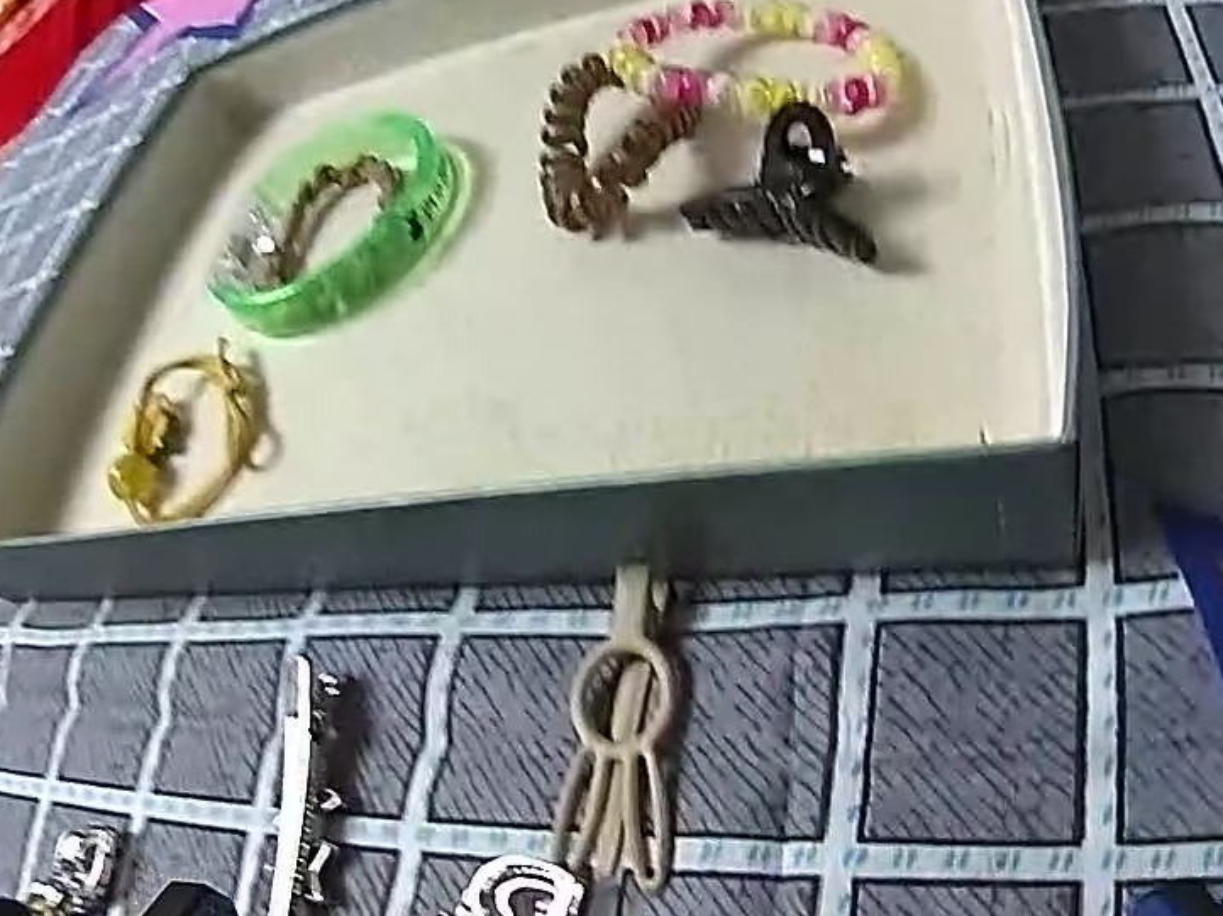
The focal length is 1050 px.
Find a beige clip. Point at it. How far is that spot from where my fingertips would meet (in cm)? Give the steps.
Where the fingertips would meet: at (687, 887), depth: about 12.9 cm
Beige clip: at (617, 789), depth: about 17.1 cm
Ahead = object depth - fingertip depth = 17.1 - 12.9 = 4.2 cm
Right of the fingertips: about -1.1 cm
Down from the fingertips: about -0.5 cm
Distance = sqrt(ahead^2 + right^2 + down^2) = sqrt(4.2^2 + (-1.1)^2 + (-0.5)^2) = 4.4 cm
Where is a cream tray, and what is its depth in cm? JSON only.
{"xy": [559, 408], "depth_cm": 21.5}
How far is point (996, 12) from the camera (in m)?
0.234
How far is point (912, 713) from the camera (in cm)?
16.2
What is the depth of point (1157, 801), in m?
0.142
